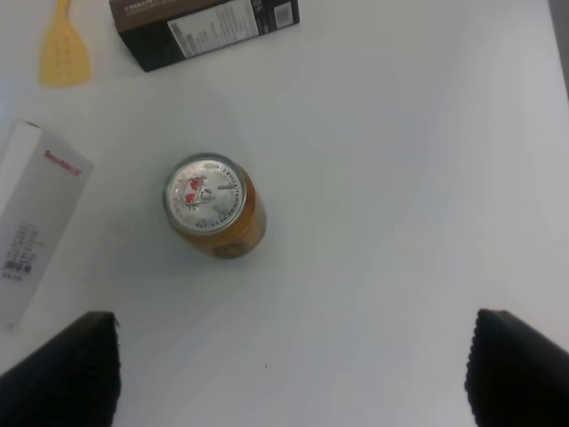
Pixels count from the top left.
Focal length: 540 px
Question: distance camera the point at (x=69, y=162)
(in cm) Roughly is fine.
Answer: By my estimate, the point at (x=69, y=162) is 45 centimetres from the camera.

Question: Depth reading at the point at (x=342, y=390), in cm? Roughly is fine.
Answer: From the viewpoint of this photo, the point at (x=342, y=390) is 42 centimetres away.

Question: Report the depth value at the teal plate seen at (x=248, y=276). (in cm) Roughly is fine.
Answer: I'd need a view that shows the teal plate, and this one doesn't.

